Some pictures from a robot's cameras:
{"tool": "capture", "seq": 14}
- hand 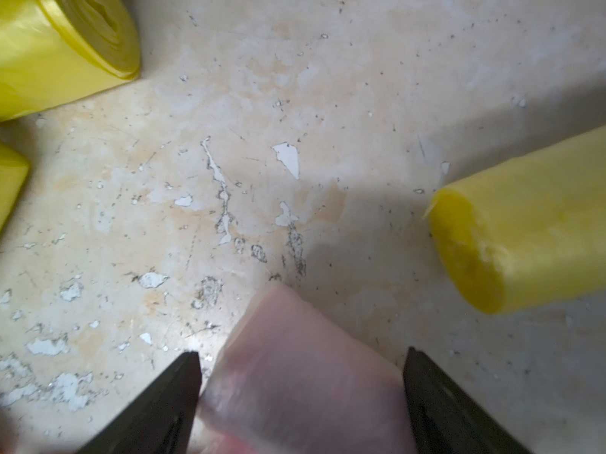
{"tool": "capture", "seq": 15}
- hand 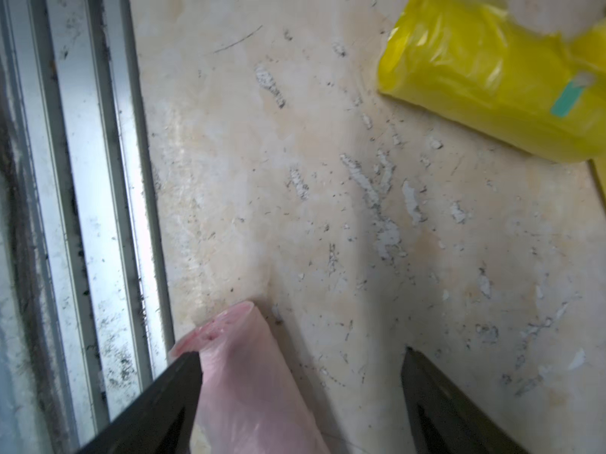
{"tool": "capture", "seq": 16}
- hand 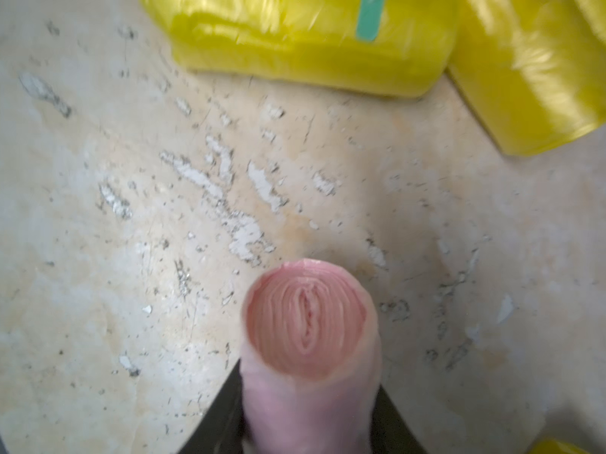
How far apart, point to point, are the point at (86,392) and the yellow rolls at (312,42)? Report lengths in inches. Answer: The distance is about 7.8 inches.
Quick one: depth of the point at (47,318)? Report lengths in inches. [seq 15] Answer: About 5.9 inches.
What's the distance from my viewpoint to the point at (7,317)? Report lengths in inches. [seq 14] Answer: It's roughly 6.1 inches from the lens.
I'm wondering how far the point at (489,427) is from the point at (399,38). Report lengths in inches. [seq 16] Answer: Close to 9.2 inches.
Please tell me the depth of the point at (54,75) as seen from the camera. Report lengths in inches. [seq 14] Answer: The depth is 4.5 inches.
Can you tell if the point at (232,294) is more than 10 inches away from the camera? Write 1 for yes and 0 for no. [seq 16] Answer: 0
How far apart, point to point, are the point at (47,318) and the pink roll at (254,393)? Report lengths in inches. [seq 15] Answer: Roughly 5.2 inches in a straight line.
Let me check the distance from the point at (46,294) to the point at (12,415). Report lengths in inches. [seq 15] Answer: About 2.7 inches.
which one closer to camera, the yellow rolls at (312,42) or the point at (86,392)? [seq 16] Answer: That's the yellow rolls at (312,42).
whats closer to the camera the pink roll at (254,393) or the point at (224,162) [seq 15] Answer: It's the pink roll at (254,393).
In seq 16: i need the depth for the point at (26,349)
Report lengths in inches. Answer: Roughly 5.0 inches.
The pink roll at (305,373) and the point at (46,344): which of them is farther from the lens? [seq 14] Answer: My answer is the point at (46,344).
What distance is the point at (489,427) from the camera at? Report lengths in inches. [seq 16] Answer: Its depth is about 7.2 inches.
